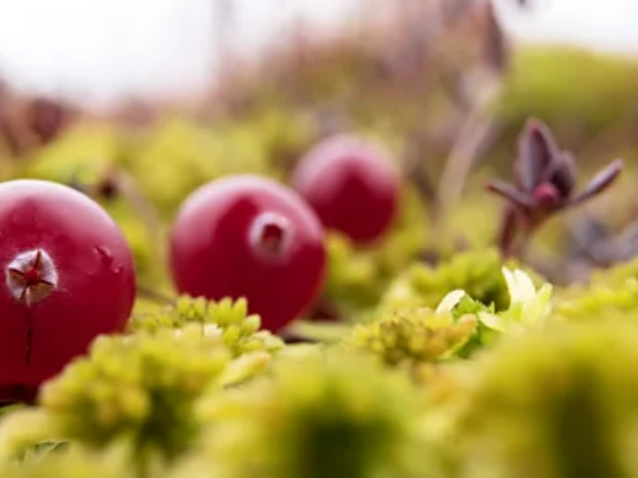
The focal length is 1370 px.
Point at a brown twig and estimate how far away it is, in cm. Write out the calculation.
Location: (465, 154)
Endpoints: (438, 215), (491, 92)
Apparent span = √((491 - 438)² + (215 - 92)²) = 134 px
True span ≈ 1.8 cm
Depth = focal length × true span / apparent span = 1370 × 1.8 / 134 = 18.4 cm
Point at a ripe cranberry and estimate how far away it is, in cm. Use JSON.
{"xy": [27, 280], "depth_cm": 8.0}
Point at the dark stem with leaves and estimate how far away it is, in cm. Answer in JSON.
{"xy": [543, 186], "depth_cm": 11.0}
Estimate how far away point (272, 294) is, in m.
0.10
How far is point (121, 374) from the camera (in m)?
0.07
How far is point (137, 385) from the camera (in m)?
0.07
